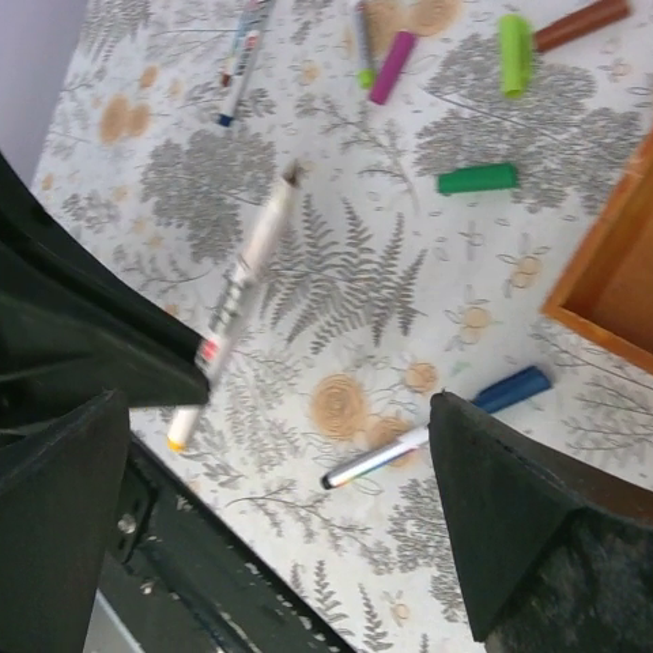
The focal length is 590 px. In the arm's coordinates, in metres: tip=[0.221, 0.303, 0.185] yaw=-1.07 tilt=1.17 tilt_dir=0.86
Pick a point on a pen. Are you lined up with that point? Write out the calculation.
Pen: pixel (230, 316)
Spot straight below the gripper: (520, 412)
Gap right in the image ≈ -0.031 m
Gap up in the image ≈ 0.027 m
Image right, in the arm's axes = (cos(yaw), sin(yaw)) = (cos(-1.07), sin(-1.07)) = (0.480, -0.877)
Image up, in the arm's axes = (-sin(yaw), cos(yaw)) = (0.877, 0.480)
Move = gap right * image right + gap up * image up = -0.031 * (0.480, -0.877) + 0.027 * (0.877, 0.480) = (0.009, 0.040) m
Target = tip + move = (0.221, 0.303) + (0.009, 0.040) = (0.230, 0.343) m
Distance to move = sqrt(0.009^2 + 0.040^2) = 0.041 m
Lined up (within 0.02 m)? 0.041 >= 0.02, so no
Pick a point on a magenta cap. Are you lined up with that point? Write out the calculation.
Magenta cap: pixel (406, 40)
Spot straight below the gripper: (520, 412)
Gap right in the image ≈ -0.049 m
Gap up in the image ≈ 0.217 m
Image right, in the arm's axes = (cos(yaw), sin(yaw)) = (cos(-1.07), sin(-1.07)) = (0.480, -0.877)
Image up, in the arm's axes = (-sin(yaw), cos(yaw)) = (0.877, 0.480)
Move = gap right * image right + gap up * image up = -0.049 * (0.480, -0.877) + 0.217 * (0.877, 0.480) = (0.167, 0.147) m
Target = tip + move = (0.221, 0.303) + (0.167, 0.147) = (0.388, 0.450) m
Distance to move = sqrt(0.167^2 + 0.147^2) = 0.222 m
Lined up (within 0.02 m)? 0.222 >= 0.02, so no
